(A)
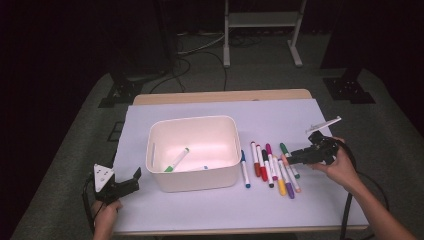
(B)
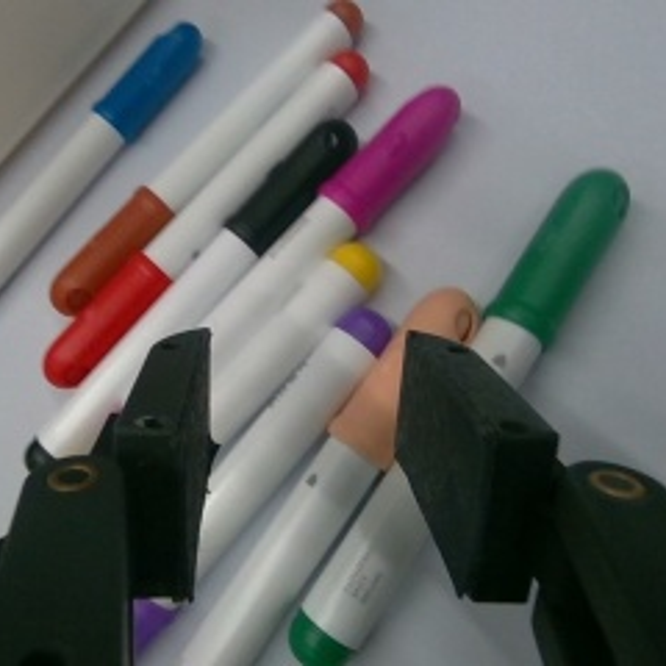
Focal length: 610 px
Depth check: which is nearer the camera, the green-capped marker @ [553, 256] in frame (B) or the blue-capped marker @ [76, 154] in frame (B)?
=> the green-capped marker
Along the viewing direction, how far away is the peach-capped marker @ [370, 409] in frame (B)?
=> 14.6 cm
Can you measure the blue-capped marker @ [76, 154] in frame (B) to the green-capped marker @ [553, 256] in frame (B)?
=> 15.4 cm
